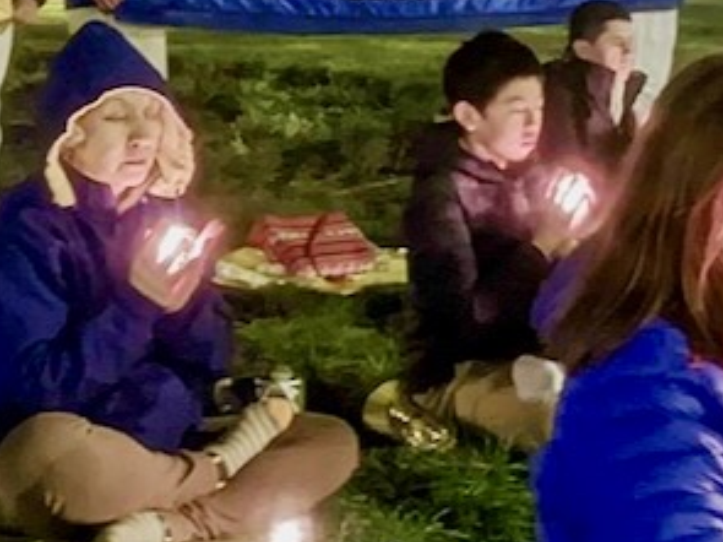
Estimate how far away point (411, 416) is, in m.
5.586
